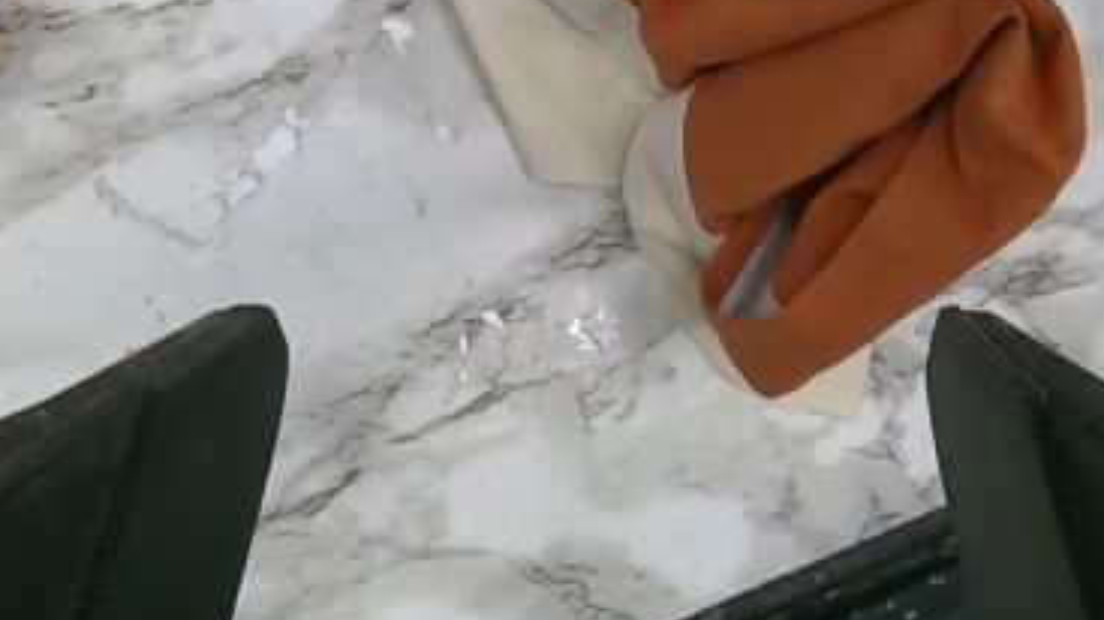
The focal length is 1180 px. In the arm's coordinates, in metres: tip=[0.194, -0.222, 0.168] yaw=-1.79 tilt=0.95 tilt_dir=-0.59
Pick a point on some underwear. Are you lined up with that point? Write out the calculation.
Underwear: at (888, 115)
Spot straight below the gripper: (341, 261)
Gap right in the image ≈ 0.100 m
Gap up in the image ≈ 0.034 m
Image right, in the arm's axes = (cos(yaw), sin(yaw)) = (cos(-1.79), sin(-1.79)) = (-0.217, -0.976)
Image up, in the arm's axes = (-sin(yaw), cos(yaw)) = (0.976, -0.217)
Move = gap right × image right + gap up × image up = 0.100 × (-0.217, -0.976) + 0.034 × (0.976, -0.217) = (0.011, -0.105) m
Goal = tip + move = (0.194, -0.222) + (0.011, -0.105) = (0.205, -0.327) m
Length of the move = √(0.011² + (-0.105)²) = 0.106 m
Lined up (within 0.02 m)? 0.106 ≥ 0.02, so no
